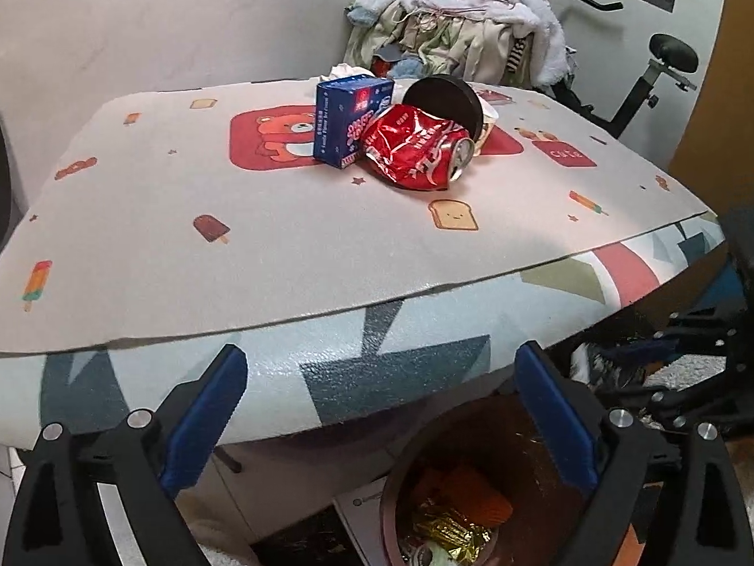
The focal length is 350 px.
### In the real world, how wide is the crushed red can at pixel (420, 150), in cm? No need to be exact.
Roughly 10 cm

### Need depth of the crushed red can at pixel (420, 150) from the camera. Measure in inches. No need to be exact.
Roughly 12 in

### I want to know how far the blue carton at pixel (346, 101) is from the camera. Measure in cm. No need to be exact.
Roughly 30 cm

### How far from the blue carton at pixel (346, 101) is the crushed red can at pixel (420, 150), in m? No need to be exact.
Roughly 0.08 m

